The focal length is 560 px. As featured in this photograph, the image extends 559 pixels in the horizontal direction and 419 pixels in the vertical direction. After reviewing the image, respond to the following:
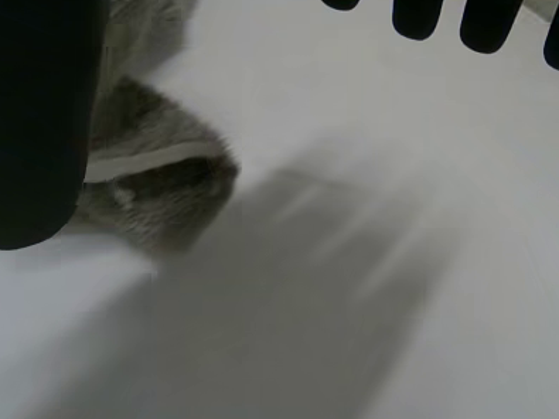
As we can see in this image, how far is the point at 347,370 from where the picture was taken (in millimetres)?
200

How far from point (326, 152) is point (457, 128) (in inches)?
4.53

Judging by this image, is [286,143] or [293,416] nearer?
[293,416]

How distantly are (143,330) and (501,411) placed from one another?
13.7 cm

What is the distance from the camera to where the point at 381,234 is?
10.03 inches

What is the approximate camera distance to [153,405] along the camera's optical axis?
0.558 ft

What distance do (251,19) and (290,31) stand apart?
0.086 ft

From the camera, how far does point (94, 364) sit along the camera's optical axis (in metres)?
0.172

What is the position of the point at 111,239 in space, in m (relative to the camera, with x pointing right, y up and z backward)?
(-0.059, -0.011, -0.204)

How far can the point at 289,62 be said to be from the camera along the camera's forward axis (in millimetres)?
327

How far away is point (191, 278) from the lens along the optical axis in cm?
20.5

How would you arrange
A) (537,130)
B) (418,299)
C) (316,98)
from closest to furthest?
1. (418,299)
2. (316,98)
3. (537,130)

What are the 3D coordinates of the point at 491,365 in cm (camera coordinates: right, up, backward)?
(8.8, -6.5, -22.4)

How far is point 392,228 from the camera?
26.1 cm

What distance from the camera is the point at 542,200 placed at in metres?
0.327

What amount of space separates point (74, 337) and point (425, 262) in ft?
0.494

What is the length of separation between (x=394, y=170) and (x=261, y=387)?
0.490 ft

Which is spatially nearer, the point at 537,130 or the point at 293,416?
the point at 293,416

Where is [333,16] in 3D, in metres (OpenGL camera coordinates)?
(0.038, 0.137, -0.391)

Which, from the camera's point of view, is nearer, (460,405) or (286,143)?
(460,405)

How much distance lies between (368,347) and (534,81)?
351 millimetres

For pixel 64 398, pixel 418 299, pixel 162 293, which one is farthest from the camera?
pixel 418 299

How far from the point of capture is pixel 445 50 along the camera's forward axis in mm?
428
